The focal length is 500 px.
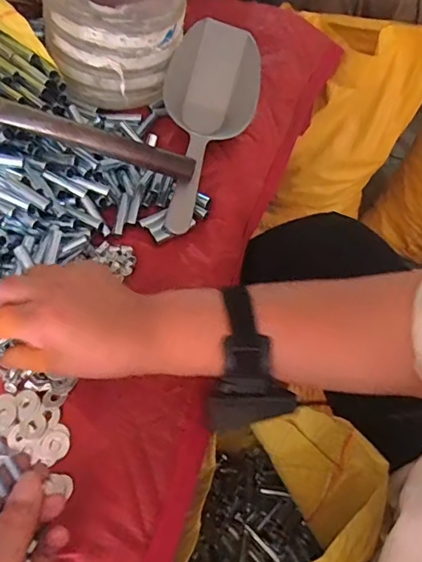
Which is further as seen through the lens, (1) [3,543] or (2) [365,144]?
(2) [365,144]

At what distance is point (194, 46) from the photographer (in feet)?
1.896

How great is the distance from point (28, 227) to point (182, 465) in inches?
10.02

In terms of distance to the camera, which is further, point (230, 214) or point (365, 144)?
point (365, 144)

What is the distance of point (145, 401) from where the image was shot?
42.0 centimetres

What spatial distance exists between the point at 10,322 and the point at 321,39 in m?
0.605

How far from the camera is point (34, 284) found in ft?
1.189

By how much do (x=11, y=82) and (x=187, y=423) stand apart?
37.5cm

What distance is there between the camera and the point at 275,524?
21.42 inches

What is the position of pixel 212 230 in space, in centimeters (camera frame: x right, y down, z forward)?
(0.2, -5.2, 50.8)

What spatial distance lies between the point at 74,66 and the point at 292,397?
0.409 meters

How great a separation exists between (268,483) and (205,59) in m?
0.492

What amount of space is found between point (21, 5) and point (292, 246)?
555 millimetres

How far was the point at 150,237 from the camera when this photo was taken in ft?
1.642

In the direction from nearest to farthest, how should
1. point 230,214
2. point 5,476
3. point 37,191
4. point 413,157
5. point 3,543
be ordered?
1. point 3,543
2. point 5,476
3. point 37,191
4. point 230,214
5. point 413,157

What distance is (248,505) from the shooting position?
0.558 m

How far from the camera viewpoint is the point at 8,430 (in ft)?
1.331

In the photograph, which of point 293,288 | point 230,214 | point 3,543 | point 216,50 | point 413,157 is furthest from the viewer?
point 413,157

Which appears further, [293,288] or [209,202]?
[209,202]

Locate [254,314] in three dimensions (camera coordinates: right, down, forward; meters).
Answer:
(0.032, 0.024, 0.375)

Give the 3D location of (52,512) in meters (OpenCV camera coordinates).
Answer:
(-0.100, 0.144, 0.328)

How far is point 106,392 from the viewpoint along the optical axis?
0.420 m

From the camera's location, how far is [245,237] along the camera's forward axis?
520 mm
